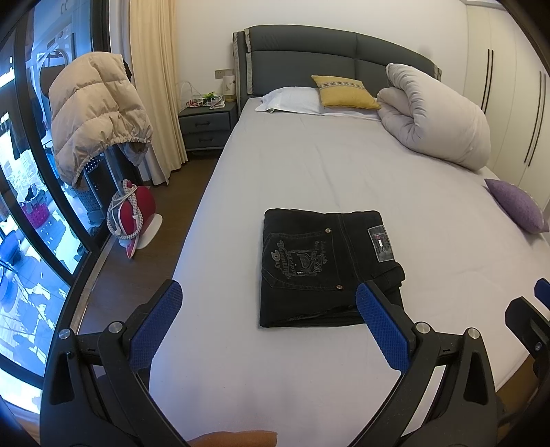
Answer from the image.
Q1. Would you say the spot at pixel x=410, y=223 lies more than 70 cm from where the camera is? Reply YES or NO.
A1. NO.

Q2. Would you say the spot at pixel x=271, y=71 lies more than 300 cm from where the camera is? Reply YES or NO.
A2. NO.

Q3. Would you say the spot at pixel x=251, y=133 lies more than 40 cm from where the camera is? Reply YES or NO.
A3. YES.

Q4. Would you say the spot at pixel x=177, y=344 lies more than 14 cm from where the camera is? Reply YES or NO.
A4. YES.

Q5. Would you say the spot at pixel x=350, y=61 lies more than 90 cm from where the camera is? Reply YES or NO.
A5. YES.

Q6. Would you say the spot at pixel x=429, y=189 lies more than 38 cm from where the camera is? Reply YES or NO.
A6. YES.

